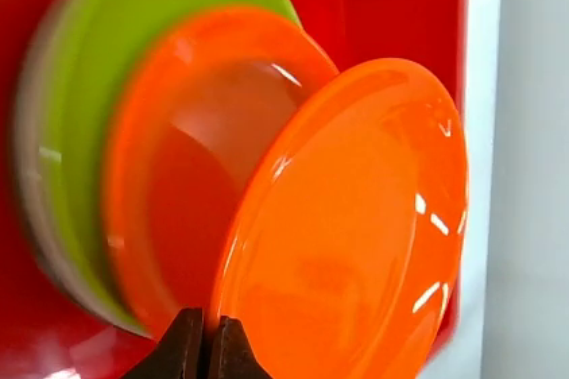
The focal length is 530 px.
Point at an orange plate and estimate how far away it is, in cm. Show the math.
Pixel: (212, 95)
Endpoints: (118, 283), (270, 12)
Apparent size = sqrt((270 - 118)**2 + (283 - 12)**2) = 311 px
Real size ~ 11.2 cm
Depth = focal length * real size / apparent size = 530 * 11.2 / 311 = 19.1 cm
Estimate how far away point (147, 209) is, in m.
0.184
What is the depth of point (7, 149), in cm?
19.6
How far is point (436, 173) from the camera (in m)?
0.213
